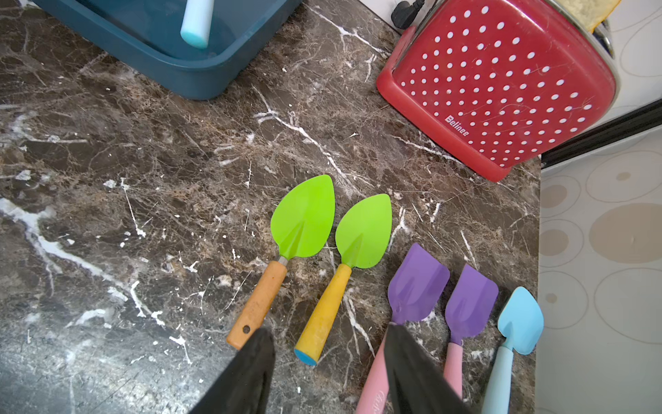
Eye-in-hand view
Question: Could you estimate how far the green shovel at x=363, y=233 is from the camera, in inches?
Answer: Approximately 12.2 inches.

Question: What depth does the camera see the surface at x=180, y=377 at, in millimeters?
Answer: Roughly 213 millimeters from the viewpoint.

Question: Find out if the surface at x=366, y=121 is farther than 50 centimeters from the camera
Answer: nope

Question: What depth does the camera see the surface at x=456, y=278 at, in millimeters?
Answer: The depth is 352 millimeters.

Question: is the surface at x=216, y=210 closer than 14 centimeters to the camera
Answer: nope

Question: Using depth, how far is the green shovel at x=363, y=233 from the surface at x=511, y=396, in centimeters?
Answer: Around 30.6 centimeters.

